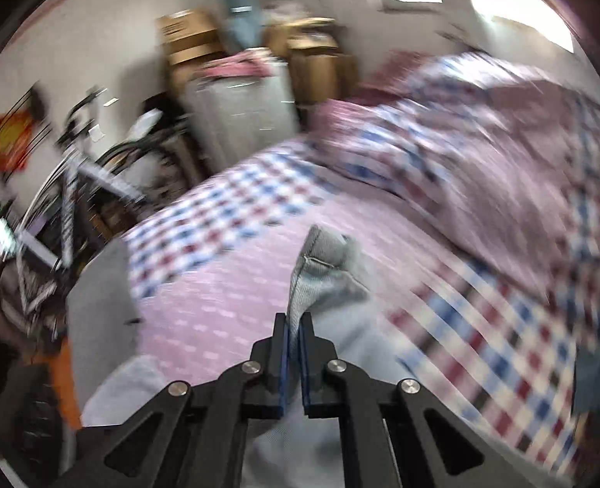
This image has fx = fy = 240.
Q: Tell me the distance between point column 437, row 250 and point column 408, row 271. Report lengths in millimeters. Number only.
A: 64
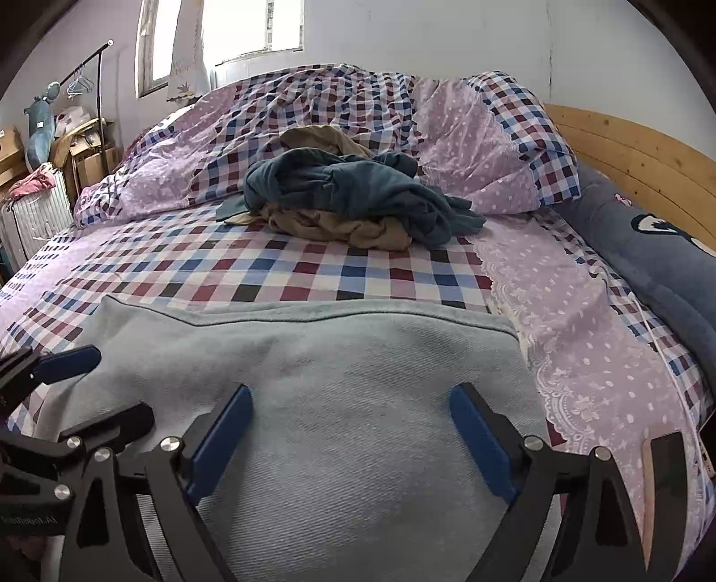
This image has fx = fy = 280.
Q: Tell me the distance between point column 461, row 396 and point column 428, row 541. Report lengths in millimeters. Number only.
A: 56
